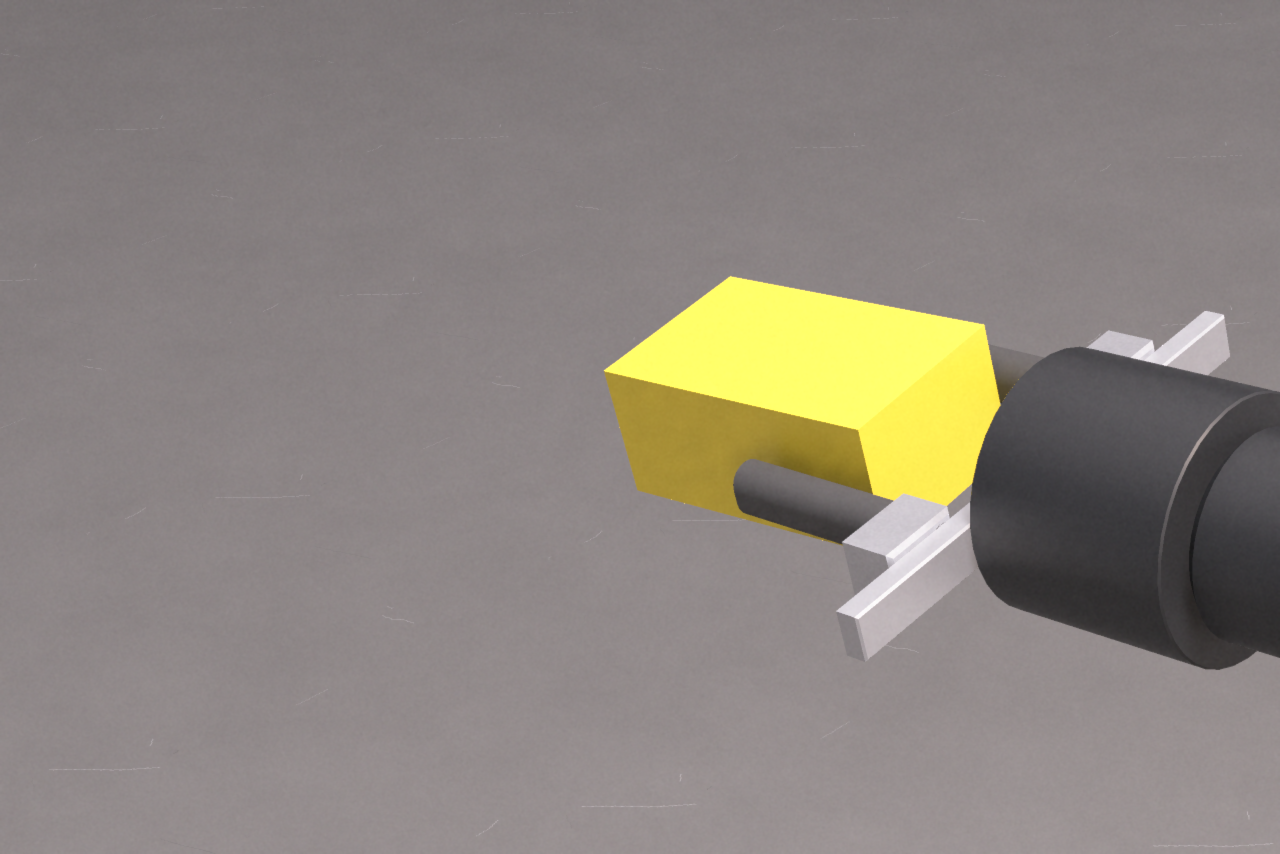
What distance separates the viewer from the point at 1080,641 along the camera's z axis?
3.402 ft

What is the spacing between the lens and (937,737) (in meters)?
0.99

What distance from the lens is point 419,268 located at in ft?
4.46

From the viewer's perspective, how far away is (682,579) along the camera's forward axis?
108.9cm

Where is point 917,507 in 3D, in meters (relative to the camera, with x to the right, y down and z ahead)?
(0.058, 0.017, 0.573)

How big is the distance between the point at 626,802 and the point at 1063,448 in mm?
440

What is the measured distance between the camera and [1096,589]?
1.790 ft

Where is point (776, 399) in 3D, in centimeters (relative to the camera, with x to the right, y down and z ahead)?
(3.1, -0.6, 60.8)

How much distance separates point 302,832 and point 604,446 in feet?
0.95

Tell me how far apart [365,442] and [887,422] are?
63.2cm

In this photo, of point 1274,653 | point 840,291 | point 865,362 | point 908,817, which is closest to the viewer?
point 1274,653

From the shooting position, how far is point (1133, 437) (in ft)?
1.77

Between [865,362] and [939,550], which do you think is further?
[865,362]

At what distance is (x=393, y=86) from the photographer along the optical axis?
1578mm

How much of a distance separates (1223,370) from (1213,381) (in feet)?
2.26

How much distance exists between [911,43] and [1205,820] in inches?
29.85

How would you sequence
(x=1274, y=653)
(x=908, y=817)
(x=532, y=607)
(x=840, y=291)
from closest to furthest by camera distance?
(x=1274, y=653), (x=908, y=817), (x=532, y=607), (x=840, y=291)

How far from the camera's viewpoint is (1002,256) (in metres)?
1.34

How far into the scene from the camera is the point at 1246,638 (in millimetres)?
534

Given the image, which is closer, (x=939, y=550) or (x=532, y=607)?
(x=939, y=550)

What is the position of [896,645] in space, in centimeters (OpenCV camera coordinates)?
(9.8, 8.4, 104.0)

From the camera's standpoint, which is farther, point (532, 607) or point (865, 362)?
point (532, 607)

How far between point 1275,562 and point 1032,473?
0.183 feet
